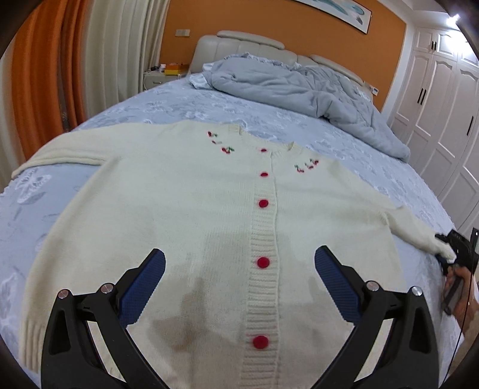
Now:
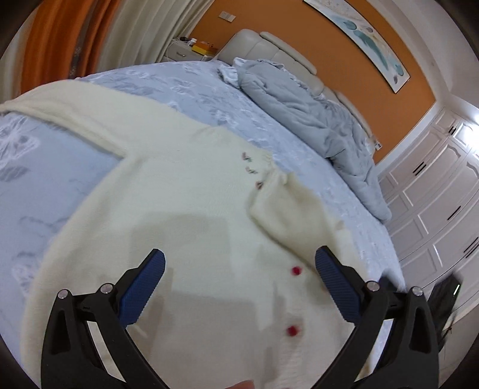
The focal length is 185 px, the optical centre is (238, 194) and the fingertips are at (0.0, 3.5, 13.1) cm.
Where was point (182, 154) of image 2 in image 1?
[151, 150]
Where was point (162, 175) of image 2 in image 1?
[134, 167]
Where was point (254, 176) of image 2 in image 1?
[222, 147]
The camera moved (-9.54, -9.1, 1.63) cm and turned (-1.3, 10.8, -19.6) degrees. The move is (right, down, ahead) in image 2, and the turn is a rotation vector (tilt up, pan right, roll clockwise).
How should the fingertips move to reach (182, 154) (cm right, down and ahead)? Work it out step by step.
Match in image 1: (151, 150)
Lens distortion: too large to triangulate
Estimated depth: about 26.7 cm
Right of the camera: about -8.5 cm
Down from the camera: about -6.1 cm
Offset = (right, down, depth) - fingertips = (-8.5, -6.1, 26.7) - (0.0, 3.5, 13.1) = (-8.5, -9.6, 13.6) cm
Between the fingers? no
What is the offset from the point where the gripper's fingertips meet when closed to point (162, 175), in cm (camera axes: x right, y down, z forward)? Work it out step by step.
Match in image 1: (134, 167)
Lens distortion: too large to triangulate
Estimated depth: about 22.1 cm
Right of the camera: about -9.6 cm
Down from the camera: about -2.5 cm
Offset = (right, down, depth) - fingertips = (-9.6, -2.5, 22.1) - (0.0, 3.5, 13.1) = (-9.6, -6.0, 9.0) cm
Between the fingers? no
